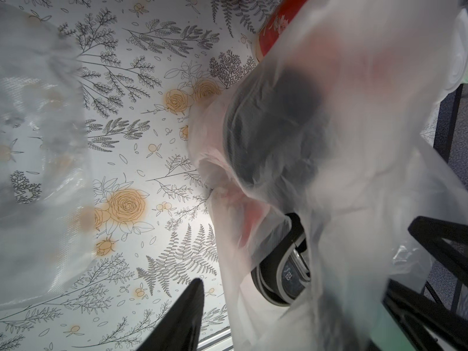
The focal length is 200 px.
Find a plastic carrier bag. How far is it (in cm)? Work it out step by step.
Location: (31, 220)
Edge pixels: (32, 16), (32, 303)
Span in pixels = 303 − 16 = 287 px
True span ≈ 29.0 cm
Distance from the camera = focal length × true span / span in pixels = 200 × 29.0 / 287 = 20.2 cm
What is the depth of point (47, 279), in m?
0.233
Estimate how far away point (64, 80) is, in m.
0.208
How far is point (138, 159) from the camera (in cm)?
25.1
